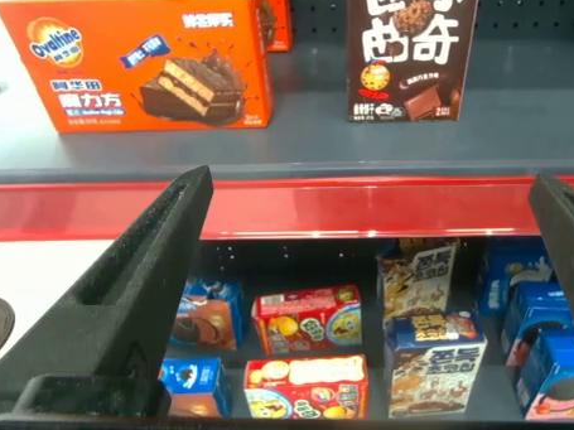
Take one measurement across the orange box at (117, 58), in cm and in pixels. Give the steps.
True span ≈ 17.3 cm
Edge pixels: (24, 61), (265, 55)
Apparent span = √((265 − 24)² + (61 − 55)²) = 241 px
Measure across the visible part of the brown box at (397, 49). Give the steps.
True span ≈ 8.9 cm
Edge pixels: (348, 49), (469, 49)
Apparent span = 469 − 348 = 121 px
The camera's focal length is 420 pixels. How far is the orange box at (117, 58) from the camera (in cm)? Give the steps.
Distance from the camera = focal length × true span / apparent span = 420 × 17.3 / 241 = 30.1 cm
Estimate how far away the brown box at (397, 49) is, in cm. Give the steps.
Distance from the camera = focal length × true span / apparent span = 420 × 8.9 / 121 = 30.9 cm
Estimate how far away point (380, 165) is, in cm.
28.7
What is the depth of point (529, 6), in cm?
49.7
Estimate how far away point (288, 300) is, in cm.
55.9
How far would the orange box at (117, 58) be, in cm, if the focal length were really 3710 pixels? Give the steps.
Distance from the camera = focal length × true span / apparent span = 3710 × 17.3 / 241 = 266.3 cm
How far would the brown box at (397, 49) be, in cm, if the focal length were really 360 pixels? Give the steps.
Distance from the camera = focal length × true span / apparent span = 360 × 8.9 / 121 = 26.5 cm
